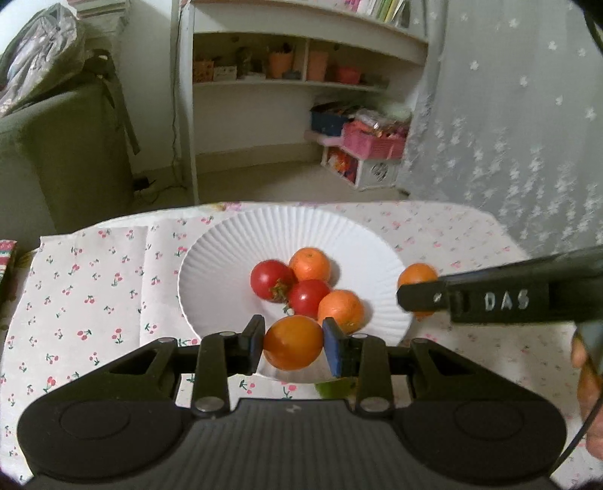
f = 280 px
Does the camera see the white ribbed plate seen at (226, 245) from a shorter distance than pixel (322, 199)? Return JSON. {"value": true}
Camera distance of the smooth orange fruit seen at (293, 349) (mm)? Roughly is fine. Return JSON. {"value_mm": 133}
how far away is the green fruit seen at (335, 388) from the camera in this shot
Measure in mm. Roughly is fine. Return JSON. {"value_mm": 195}
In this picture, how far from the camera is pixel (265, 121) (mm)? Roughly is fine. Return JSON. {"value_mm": 1206}
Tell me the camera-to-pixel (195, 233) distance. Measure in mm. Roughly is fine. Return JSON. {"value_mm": 340}
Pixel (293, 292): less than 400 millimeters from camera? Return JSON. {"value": true}
